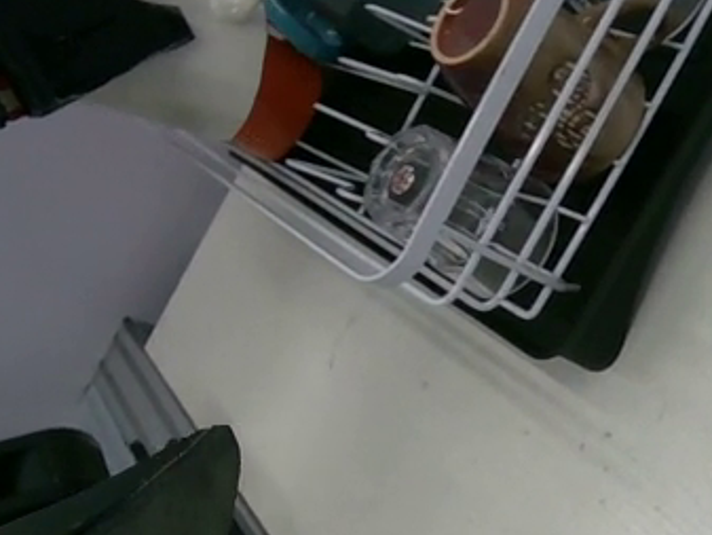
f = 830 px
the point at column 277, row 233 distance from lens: 68 centimetres
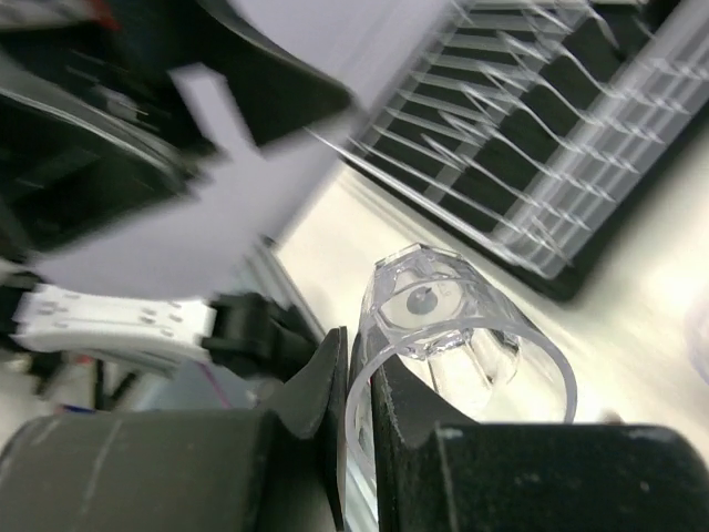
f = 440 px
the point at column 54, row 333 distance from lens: 44 centimetres
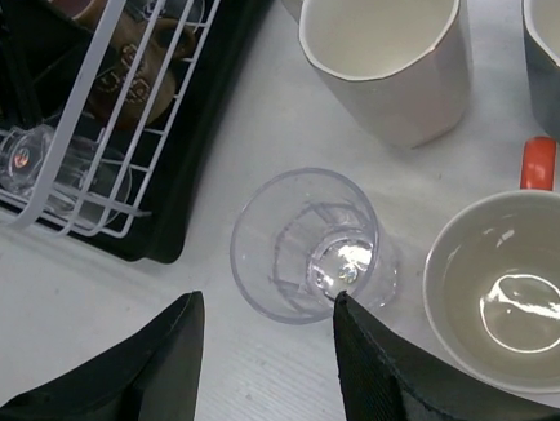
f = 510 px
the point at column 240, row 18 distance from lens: 39 centimetres
